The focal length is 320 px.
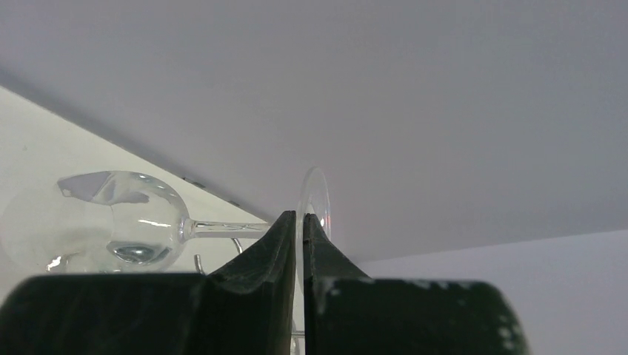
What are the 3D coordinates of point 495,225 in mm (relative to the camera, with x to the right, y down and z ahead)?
(406, 97, 707)

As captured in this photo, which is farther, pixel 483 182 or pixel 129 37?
pixel 483 182

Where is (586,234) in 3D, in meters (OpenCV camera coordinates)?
(0.650, 0.126, 0.750)

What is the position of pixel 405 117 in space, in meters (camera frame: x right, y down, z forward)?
(0.113, -0.078, 0.388)

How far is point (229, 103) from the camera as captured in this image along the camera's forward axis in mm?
375

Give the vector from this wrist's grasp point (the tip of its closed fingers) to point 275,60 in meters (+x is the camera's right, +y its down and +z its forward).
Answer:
(-0.032, -0.137, 0.167)

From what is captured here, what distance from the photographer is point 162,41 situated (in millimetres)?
300

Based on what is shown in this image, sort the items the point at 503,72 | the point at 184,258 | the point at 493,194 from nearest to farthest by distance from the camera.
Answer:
the point at 503,72, the point at 184,258, the point at 493,194

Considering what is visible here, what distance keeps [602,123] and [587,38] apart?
0.530 feet

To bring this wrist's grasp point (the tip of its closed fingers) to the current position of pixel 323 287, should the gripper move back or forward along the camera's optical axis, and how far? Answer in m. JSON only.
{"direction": "back", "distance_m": 0.116}

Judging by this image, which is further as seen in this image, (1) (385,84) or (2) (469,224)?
(2) (469,224)

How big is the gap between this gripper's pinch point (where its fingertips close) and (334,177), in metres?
0.383

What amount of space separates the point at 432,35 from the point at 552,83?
6.06 inches

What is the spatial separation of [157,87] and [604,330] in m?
0.959

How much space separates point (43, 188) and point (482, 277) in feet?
3.010

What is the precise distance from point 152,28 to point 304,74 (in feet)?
0.480

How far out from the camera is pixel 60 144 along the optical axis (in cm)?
37.4

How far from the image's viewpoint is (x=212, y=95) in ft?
1.189

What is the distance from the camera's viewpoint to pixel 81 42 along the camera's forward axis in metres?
0.304

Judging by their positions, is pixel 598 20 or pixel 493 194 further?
pixel 493 194

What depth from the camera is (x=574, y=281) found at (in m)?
0.732

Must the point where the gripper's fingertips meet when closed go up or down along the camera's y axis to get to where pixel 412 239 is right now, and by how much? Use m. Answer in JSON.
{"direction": "down", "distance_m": 0.132}

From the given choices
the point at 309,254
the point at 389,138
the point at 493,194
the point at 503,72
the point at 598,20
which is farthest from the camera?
the point at 493,194

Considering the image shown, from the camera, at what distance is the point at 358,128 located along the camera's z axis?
16.17 inches

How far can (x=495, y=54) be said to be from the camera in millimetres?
301

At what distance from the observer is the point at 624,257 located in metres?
0.703

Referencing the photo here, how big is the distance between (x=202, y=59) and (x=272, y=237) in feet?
0.888
